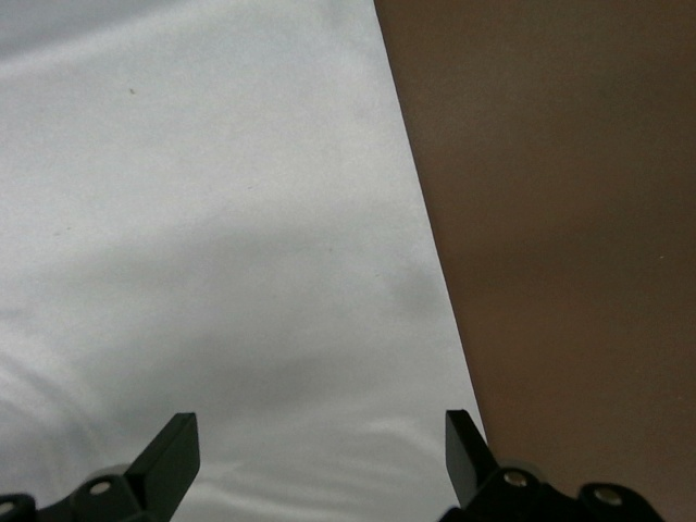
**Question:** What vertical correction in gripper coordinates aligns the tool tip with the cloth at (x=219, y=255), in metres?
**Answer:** Go 0.053 m up.

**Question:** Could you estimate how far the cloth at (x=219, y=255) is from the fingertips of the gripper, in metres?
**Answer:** Close to 0.138 m.

